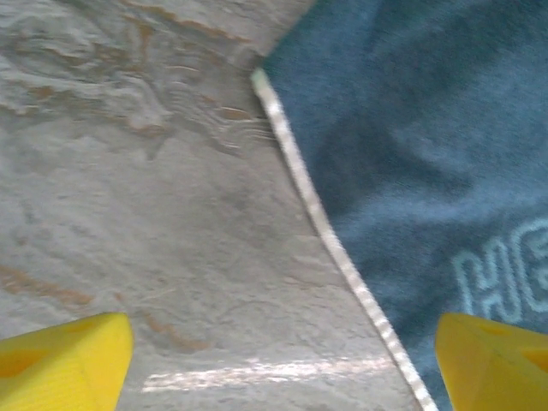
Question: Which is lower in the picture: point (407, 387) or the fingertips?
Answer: point (407, 387)

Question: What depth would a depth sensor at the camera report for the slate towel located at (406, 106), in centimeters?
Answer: 16.1 centimetres

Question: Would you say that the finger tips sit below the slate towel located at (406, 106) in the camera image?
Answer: yes

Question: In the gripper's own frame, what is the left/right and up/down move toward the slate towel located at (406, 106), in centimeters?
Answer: 5.9 centimetres to the right / 4.5 centimetres up

